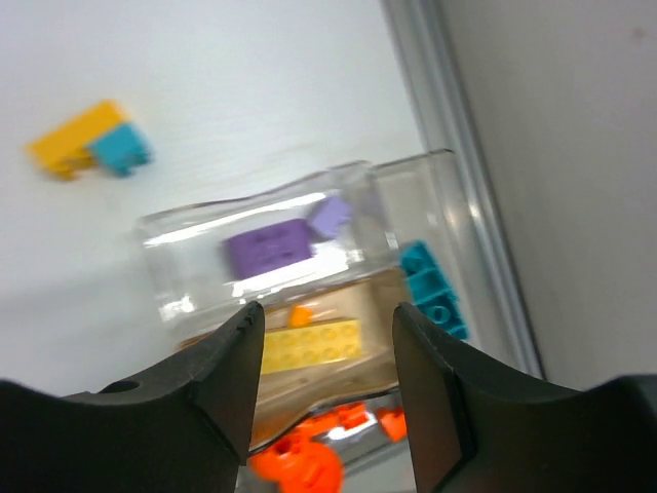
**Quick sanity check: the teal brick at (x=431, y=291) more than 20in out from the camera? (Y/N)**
N

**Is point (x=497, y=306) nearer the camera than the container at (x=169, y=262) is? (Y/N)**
N

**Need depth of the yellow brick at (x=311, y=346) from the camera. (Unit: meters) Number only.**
0.311

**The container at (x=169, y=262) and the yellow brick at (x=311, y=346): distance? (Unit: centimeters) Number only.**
12.6

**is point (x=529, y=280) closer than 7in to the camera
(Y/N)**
N

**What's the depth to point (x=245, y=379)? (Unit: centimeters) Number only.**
10.7

